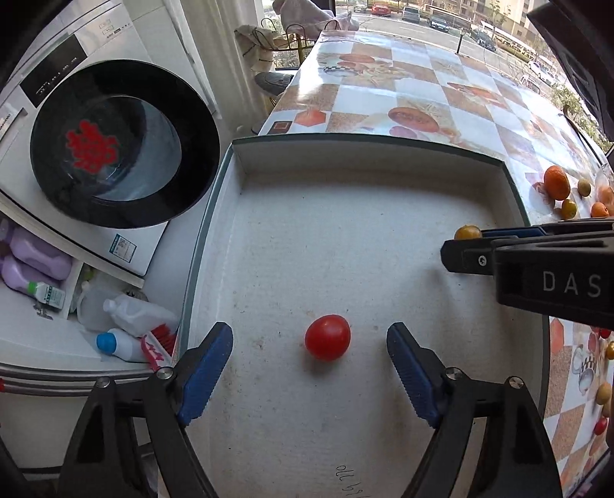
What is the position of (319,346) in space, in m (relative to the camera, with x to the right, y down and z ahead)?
(0.005, 0.041, 0.109)

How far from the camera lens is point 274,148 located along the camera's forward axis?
151 mm

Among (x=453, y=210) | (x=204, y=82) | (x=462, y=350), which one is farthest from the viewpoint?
(x=204, y=82)

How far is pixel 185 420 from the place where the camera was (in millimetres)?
55

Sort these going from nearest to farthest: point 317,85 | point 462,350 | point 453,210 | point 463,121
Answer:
point 462,350
point 453,210
point 463,121
point 317,85

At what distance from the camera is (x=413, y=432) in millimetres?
101

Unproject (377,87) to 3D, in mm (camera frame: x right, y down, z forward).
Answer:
(79, -203, 212)

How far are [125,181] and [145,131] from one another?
20.6 cm

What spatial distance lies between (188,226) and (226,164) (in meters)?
0.797

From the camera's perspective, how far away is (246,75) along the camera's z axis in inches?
27.66

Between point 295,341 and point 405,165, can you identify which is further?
point 405,165

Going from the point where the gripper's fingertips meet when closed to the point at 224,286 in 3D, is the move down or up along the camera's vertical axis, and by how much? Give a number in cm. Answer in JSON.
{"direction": "up", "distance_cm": 1.9}

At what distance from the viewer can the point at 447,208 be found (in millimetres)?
148

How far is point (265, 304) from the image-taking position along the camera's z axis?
0.136 meters

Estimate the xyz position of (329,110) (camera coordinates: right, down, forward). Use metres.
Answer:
(0.020, -0.150, 0.200)

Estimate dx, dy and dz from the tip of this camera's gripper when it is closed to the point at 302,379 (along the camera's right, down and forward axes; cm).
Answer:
(-0.3, 3.0, -1.2)

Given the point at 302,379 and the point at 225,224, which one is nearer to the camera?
the point at 302,379

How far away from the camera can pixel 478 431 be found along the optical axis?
93mm

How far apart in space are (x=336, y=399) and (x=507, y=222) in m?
0.176

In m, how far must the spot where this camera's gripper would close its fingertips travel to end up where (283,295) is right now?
0.022

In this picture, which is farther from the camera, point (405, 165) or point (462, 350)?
point (405, 165)

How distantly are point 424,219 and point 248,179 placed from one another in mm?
132

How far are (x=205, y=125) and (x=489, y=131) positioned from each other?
44.9 cm

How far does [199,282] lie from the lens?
0.116 m

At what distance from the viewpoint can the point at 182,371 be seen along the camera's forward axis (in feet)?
0.237

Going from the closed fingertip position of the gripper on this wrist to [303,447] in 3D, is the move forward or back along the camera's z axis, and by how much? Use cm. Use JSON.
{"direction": "back", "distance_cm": 2.7}

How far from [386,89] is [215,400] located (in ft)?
1.095
